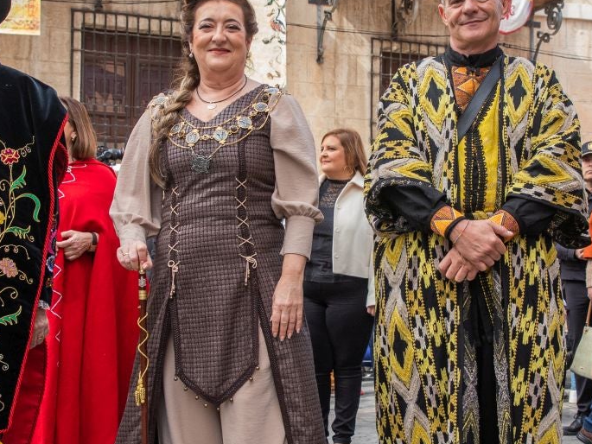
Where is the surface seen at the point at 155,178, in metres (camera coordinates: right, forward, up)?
(-0.48, 4.04, 0.15)

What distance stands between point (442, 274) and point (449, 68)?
29.1 inches

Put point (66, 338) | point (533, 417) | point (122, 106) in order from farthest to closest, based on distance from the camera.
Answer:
point (122, 106) → point (66, 338) → point (533, 417)

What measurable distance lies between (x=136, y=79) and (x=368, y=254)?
8.29 metres

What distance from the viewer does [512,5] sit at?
558 inches

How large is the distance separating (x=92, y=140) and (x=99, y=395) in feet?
4.11

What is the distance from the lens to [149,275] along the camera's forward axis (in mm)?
3990

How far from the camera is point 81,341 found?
5.66m

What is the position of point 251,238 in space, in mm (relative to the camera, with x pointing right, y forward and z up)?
(-149, 3900, -58)

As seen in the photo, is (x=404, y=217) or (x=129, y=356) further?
(x=129, y=356)

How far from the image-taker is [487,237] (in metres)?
3.64

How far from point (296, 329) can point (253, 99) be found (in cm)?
81

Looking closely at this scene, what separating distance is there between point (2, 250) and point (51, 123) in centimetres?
49

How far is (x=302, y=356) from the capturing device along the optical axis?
3.89 meters

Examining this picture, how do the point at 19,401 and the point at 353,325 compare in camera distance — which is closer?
the point at 19,401

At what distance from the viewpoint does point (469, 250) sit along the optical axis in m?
3.65

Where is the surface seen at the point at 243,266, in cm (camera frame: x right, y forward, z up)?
(-17, 387, -15)

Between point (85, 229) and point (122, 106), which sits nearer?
point (85, 229)

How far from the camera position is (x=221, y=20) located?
400 cm

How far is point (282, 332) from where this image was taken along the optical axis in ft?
12.6

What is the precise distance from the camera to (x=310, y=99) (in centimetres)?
1484

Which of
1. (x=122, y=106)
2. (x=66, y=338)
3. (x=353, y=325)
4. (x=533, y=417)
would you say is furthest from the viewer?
(x=122, y=106)

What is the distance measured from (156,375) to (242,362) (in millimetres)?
315
